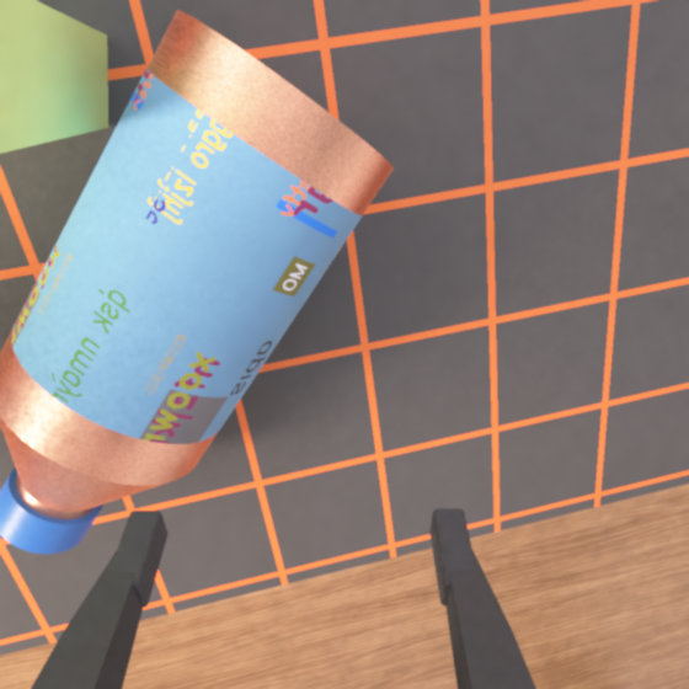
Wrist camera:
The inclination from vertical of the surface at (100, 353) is 73°.
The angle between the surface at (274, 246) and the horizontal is 21°.
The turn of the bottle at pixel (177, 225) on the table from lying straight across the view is 55°.
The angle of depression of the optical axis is 64°.
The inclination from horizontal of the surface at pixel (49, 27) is 90°.
